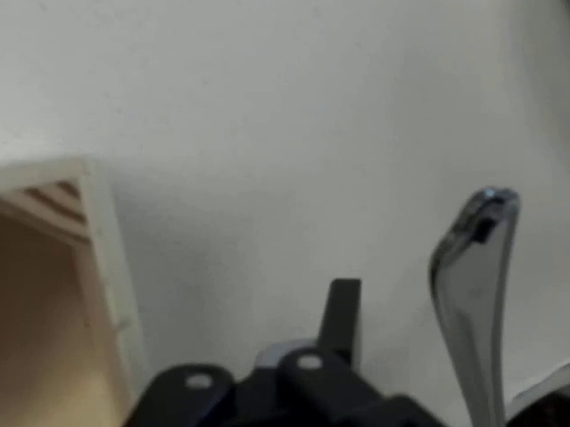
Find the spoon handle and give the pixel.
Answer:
[475, 296]

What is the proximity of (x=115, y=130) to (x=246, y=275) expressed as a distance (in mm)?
54

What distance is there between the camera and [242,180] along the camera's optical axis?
7.60 inches

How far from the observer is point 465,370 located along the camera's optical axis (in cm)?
14.9

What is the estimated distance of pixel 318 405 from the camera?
10.4 cm

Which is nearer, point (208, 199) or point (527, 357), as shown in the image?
point (208, 199)

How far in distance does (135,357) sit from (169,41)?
3.64 inches

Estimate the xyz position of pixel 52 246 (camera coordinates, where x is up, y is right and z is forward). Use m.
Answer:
(-0.008, -0.057, 0.173)

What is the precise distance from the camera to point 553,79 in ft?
0.774

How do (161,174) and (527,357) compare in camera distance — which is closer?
(161,174)

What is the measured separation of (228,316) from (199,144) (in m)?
0.050

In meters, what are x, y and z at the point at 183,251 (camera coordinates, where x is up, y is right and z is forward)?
(-0.011, -0.028, 0.189)

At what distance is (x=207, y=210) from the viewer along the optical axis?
7.48 inches

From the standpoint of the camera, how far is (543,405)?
23.3 centimetres

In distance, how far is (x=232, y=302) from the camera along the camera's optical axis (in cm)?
19.5

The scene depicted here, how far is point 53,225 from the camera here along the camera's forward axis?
0.384 feet

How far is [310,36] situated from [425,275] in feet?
0.288

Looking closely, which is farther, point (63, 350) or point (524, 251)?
point (524, 251)
